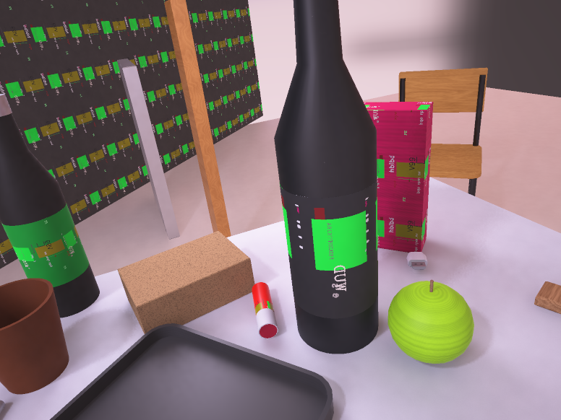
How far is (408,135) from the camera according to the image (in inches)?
16.22

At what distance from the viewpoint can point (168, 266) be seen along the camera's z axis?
0.426 m

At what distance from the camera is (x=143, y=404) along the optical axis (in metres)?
0.322

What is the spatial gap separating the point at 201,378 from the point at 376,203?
205 mm

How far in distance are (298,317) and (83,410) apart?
0.619 ft

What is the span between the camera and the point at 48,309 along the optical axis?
339 mm

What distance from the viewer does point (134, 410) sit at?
31.8 centimetres

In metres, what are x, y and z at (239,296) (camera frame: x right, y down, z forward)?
(-0.044, 0.093, 0.432)

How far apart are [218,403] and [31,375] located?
164 mm

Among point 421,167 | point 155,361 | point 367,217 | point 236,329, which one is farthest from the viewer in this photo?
point 421,167

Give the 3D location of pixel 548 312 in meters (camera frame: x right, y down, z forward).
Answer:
(0.243, 0.093, 0.364)

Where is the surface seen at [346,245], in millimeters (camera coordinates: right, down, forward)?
(50, 27, 301)

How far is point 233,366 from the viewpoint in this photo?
1.134 feet

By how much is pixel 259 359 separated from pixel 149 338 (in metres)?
0.112

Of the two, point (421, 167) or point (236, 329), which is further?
point (421, 167)

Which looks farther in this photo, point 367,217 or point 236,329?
point 236,329

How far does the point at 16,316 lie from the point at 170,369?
0.511ft

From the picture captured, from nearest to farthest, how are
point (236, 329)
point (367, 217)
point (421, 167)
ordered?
point (367, 217) → point (236, 329) → point (421, 167)

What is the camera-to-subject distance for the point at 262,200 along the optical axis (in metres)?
2.897

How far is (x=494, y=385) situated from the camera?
0.999 ft

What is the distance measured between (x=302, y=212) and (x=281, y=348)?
0.460 feet

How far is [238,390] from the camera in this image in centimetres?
32.3

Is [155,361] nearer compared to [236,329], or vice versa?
[155,361]
